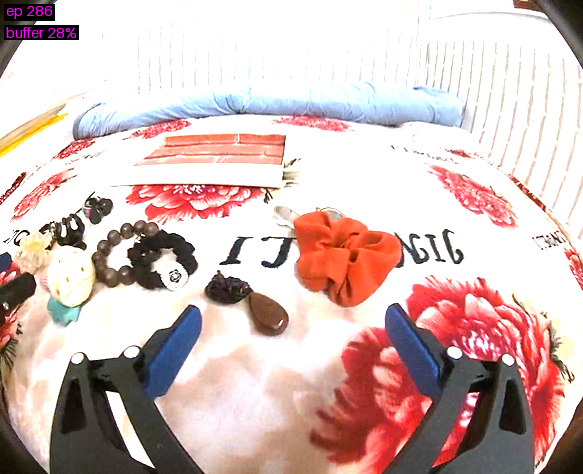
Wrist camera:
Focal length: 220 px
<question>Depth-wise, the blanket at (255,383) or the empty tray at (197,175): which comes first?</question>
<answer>The blanket</answer>
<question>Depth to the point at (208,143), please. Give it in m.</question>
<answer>0.477 metres</answer>
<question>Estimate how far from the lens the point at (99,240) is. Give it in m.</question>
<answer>0.208 metres</answer>
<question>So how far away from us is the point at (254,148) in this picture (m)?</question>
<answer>0.460 metres</answer>
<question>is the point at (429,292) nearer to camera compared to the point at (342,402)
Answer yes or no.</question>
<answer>No</answer>
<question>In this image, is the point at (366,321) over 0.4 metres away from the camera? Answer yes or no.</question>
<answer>No</answer>
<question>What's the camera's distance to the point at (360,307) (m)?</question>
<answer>0.167 metres</answer>
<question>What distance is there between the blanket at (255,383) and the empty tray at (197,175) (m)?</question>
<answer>0.291 metres</answer>
